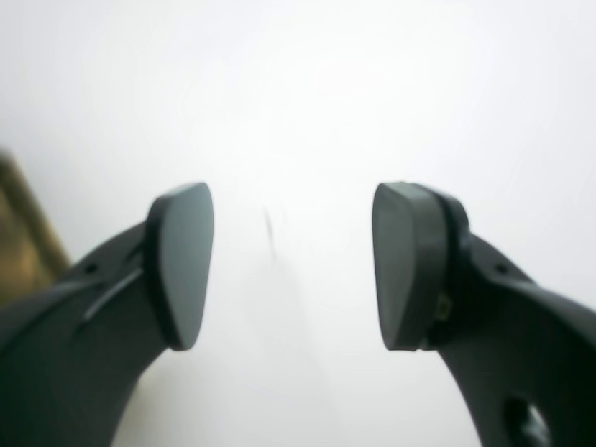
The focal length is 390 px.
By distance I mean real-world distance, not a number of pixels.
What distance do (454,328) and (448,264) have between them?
0.66 inches

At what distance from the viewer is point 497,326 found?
2.86 inches

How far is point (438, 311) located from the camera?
0.274ft

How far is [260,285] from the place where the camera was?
209mm

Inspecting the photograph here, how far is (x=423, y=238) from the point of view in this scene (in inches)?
3.11

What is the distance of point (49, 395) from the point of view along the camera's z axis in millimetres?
61

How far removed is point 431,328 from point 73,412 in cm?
7.2

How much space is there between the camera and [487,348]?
76 millimetres

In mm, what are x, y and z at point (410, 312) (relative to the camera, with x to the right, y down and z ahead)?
(24, 19, 84)

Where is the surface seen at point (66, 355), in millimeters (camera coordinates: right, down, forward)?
(-38, 22, 65)

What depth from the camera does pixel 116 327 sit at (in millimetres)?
77

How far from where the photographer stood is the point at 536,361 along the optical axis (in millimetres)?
64

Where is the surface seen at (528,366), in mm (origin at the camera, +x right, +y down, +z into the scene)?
(40, 25, 66)

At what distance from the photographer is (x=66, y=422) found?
6.4cm
